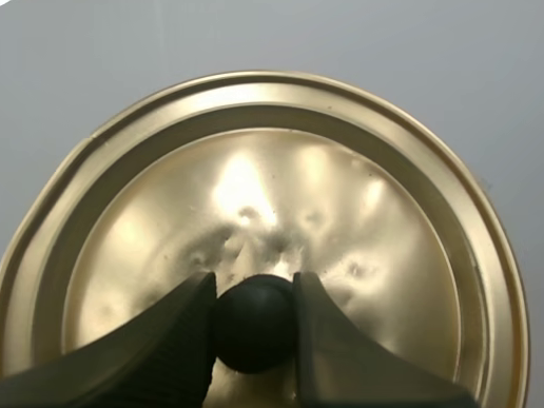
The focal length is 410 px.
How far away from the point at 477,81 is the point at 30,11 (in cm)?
31.3

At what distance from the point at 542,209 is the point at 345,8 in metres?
0.226

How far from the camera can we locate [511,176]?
0.308 m

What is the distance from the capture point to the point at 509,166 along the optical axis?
303 mm

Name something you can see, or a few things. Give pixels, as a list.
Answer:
- golden lid (386, 199)

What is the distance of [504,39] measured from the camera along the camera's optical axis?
0.913 ft

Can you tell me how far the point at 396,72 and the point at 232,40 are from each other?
0.386 ft

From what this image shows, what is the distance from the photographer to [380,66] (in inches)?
11.12

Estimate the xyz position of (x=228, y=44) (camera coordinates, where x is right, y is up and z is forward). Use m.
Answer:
(-0.030, 0.110, 0.282)

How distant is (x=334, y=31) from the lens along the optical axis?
0.280 metres

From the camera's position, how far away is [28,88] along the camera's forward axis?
27.8 cm

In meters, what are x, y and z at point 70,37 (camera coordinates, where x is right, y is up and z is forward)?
(-0.135, 0.112, 0.278)

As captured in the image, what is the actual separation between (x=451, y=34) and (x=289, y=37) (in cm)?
11.6

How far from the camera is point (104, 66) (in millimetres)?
281

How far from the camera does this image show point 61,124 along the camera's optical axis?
11.06 inches
